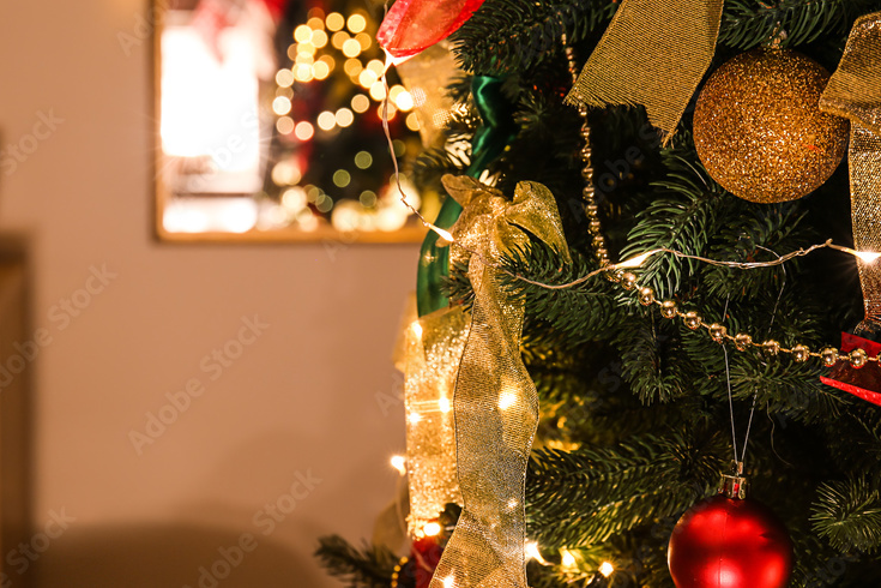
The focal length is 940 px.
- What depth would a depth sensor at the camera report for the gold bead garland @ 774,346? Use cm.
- The distance from the camera to the gold bead garland @ 774,346 comes out to 45.2 cm.
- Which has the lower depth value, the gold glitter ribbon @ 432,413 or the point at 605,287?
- Of the point at 605,287 and the gold glitter ribbon @ 432,413, the one nearer the lens is the point at 605,287.
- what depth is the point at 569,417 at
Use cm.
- In this image, the depth of the point at 569,417 is roughly 59.0 cm.
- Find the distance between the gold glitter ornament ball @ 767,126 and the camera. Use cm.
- The distance between the lens and the gold glitter ornament ball @ 767,126 is 45.3 cm.
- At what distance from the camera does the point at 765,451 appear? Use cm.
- From the viewpoint of this photo, the point at 765,451 is 52.0 cm away.
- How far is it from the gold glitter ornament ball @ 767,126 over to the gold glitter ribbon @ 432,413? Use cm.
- As the crow flies, the gold glitter ornament ball @ 767,126 to the gold glitter ribbon @ 432,413 is 29.3 cm.
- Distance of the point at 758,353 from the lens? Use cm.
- Relative to the camera, the point at 758,353 sits at a depth of 47.1 cm.
